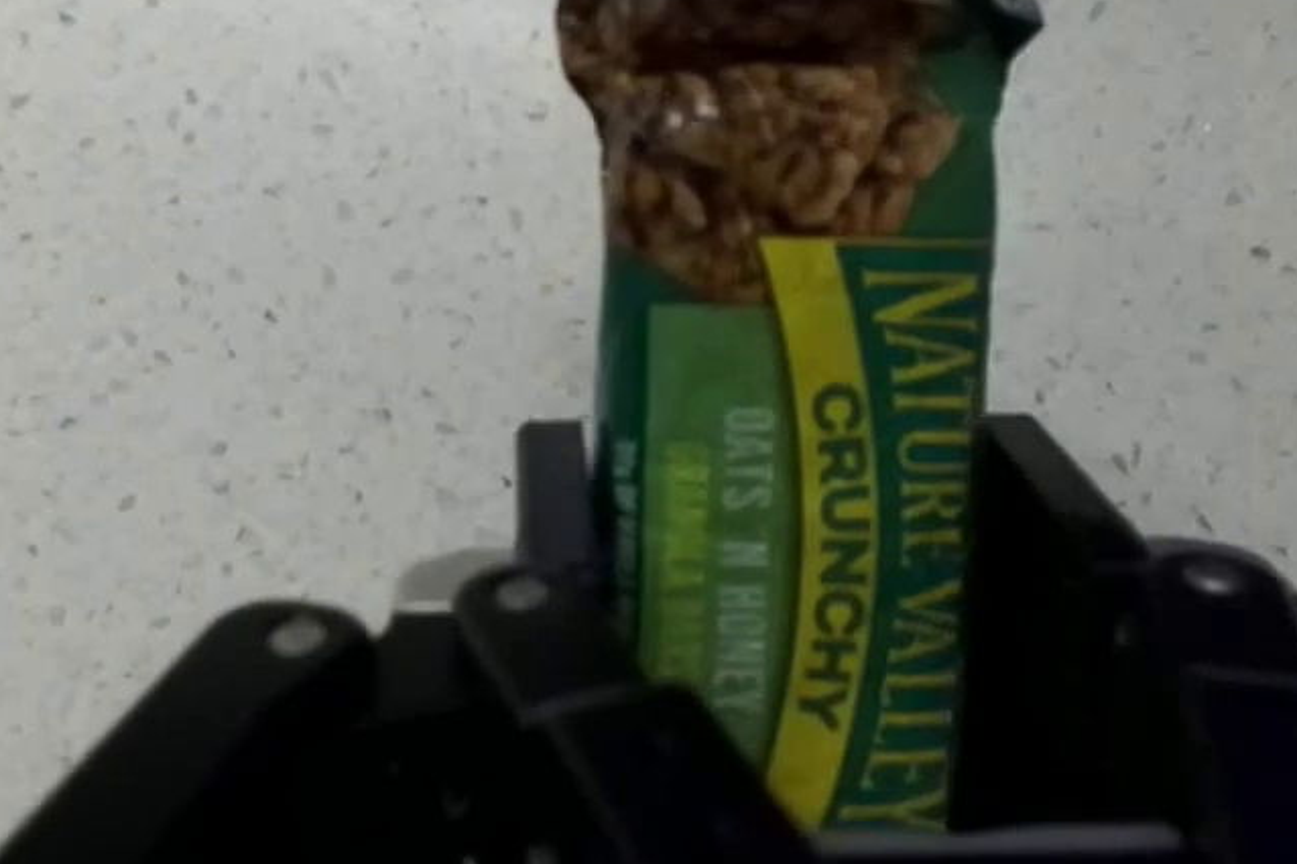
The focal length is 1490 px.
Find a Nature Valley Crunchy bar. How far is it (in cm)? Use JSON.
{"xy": [789, 68], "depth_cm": 14.5}
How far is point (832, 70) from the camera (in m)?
0.14
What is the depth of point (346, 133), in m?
0.25
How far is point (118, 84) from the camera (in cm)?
25.3
